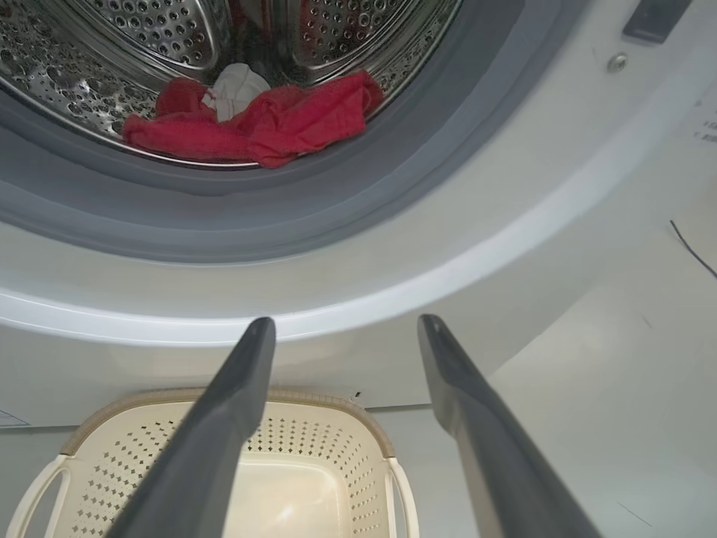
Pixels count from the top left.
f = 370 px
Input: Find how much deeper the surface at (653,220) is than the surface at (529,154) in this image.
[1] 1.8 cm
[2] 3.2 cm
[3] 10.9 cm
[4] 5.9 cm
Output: [2]
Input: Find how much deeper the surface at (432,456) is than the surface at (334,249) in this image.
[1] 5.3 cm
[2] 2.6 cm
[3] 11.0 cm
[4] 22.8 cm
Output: [4]
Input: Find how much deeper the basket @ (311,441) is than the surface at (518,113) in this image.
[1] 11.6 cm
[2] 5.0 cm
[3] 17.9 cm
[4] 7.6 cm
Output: [3]
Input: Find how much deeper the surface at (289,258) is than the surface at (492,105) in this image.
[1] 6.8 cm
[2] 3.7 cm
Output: [1]
